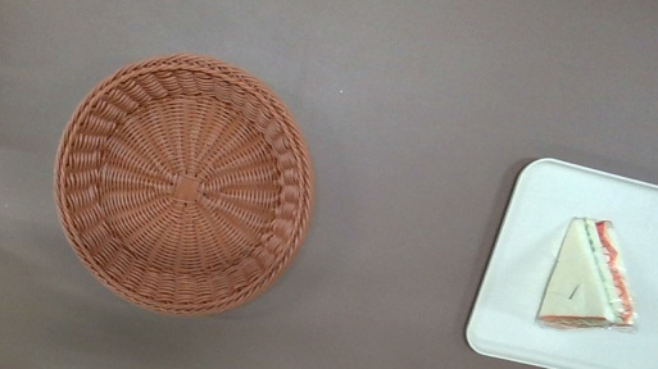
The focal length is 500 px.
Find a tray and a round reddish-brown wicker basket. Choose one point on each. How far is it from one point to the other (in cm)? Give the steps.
Tray: pixel (556, 192), depth ≈ 62.5 cm
Round reddish-brown wicker basket: pixel (185, 173), depth ≈ 59.8 cm
Gap across the image ≈ 46.3 cm
Depth gap = 62.5 - 59.8 = 2.7 cm
Straight-line distance = √(gap across the image² + depth gap²) = √(46.3² + 2.7²) = 46.4 cm
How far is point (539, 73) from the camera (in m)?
0.594
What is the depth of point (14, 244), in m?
0.627
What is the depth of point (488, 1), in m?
0.576
